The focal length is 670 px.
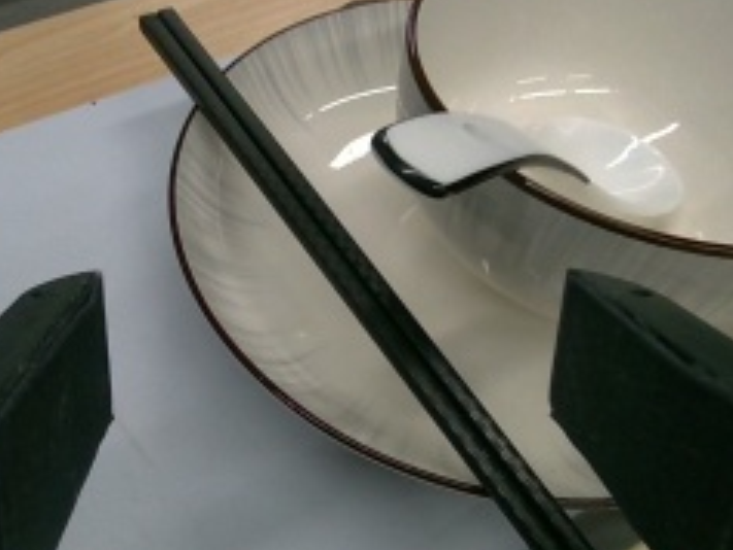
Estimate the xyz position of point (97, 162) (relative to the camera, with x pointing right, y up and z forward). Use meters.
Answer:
(-0.093, 0.039, 0.221)

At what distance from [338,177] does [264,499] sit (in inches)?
4.10

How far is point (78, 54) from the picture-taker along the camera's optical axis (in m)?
0.288

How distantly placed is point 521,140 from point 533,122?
0.076m

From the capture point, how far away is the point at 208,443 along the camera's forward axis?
6.59 inches

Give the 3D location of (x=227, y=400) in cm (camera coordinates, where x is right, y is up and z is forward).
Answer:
(-3.7, -3.3, 17.5)

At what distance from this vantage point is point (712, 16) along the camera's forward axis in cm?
19.8

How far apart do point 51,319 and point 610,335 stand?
70mm

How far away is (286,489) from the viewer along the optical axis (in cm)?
16.3

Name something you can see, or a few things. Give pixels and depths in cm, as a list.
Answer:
- plate (289, 322): 18.1 cm

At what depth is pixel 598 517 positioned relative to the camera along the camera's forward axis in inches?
6.65

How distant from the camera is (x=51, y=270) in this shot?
19.2 cm

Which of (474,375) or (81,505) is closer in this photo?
(81,505)

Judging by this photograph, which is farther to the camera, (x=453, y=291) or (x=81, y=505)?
(x=453, y=291)

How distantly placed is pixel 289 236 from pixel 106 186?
0.219 ft

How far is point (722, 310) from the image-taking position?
147 millimetres

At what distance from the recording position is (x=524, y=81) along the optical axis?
0.203 m

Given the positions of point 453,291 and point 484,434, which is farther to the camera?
point 453,291
